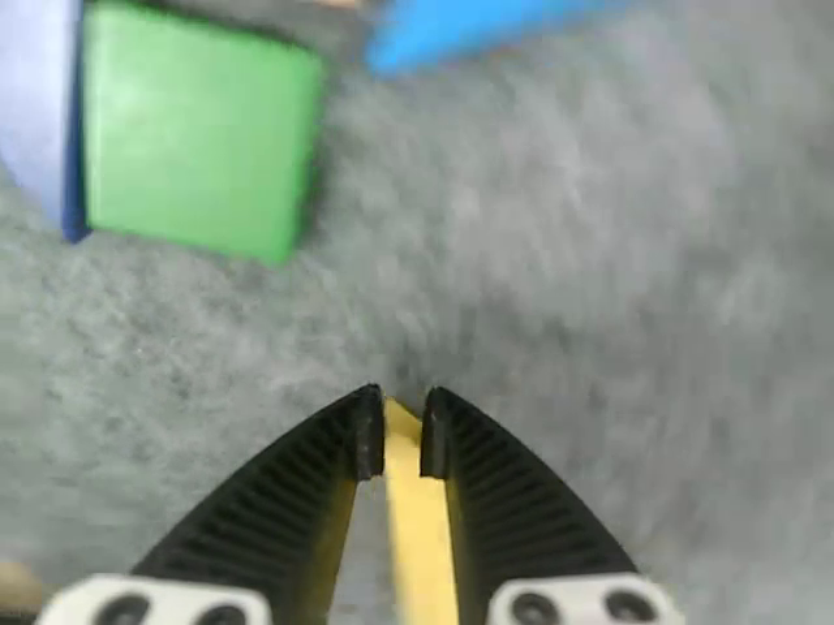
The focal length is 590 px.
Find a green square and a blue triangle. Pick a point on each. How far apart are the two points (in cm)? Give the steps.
Green square: at (197, 130), depth ≈ 9.7 cm
Blue triangle: at (469, 26), depth ≈ 8.9 cm
Gap across the image ≈ 4.6 cm
Depth gap = 9.7 - 8.9 = 0.8 cm
Distance = √(gap across the image² + depth gap²) = √(4.6² + 0.8²) = 4.7 cm
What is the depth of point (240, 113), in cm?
9.6
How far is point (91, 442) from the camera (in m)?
0.14
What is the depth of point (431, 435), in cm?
11.5
